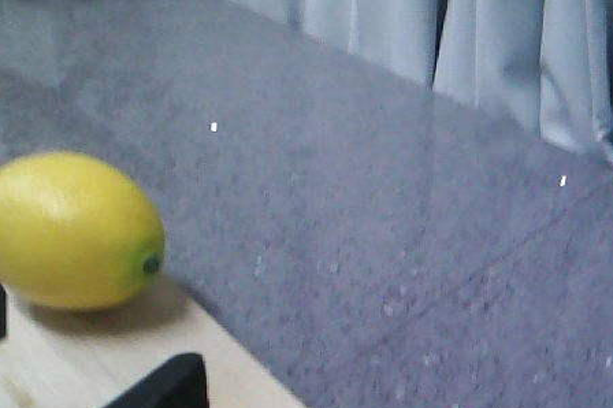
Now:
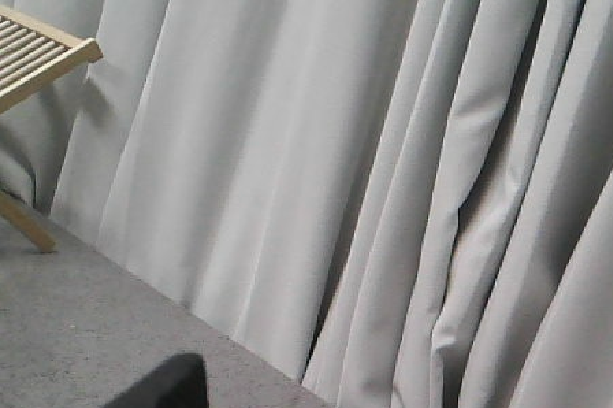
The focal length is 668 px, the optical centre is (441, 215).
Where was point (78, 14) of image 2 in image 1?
out of view
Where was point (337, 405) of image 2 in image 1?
[476, 104]
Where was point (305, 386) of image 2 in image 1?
[437, 90]
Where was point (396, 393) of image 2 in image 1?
[545, 74]
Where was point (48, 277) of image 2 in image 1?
[142, 11]
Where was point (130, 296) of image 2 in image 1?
[231, 20]
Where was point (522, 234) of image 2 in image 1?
out of view
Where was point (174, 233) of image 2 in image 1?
out of view
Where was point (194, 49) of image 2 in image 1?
out of view
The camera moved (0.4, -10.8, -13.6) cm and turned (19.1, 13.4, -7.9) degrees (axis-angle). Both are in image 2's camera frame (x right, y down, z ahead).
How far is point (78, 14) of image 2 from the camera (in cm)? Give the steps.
In image 1: out of view, so can't triangulate
Depth ≈ 89.7 cm
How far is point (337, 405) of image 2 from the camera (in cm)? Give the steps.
In image 1: (476, 104)
Lens distortion: small
With the camera's turn undone = (476, 104) rotated by (-19.1, -13.4, 7.9) degrees = (317, 324)
Parallax in y = 324 − 405 = -81 px
Pixels from centre = 324 − 215 = 109 px
Depth = (focal length × move down − pixels from centre × move ahead) ÷ parallax = (668 × (-10.8) − 109 × (-13.6)) ÷ (-81) = (-7214.4 − (-1482.4)) ÷ (-81) = -5732 ÷ (-81) = 70.8 cm
